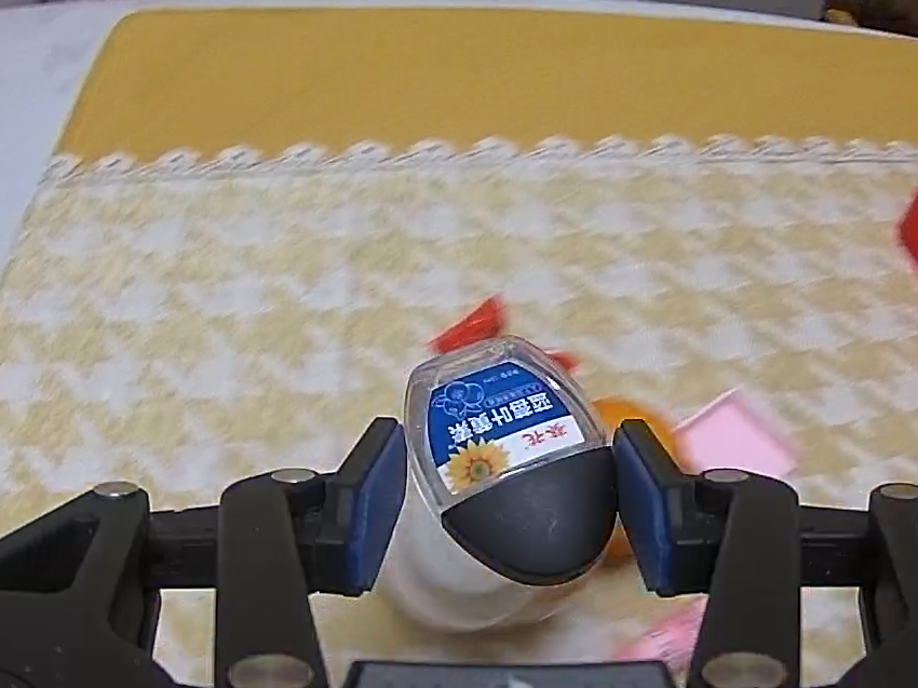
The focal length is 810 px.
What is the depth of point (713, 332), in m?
0.367
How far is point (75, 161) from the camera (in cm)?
40.0
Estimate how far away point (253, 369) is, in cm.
31.9
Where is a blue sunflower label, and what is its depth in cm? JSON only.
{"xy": [495, 419], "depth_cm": 15.1}
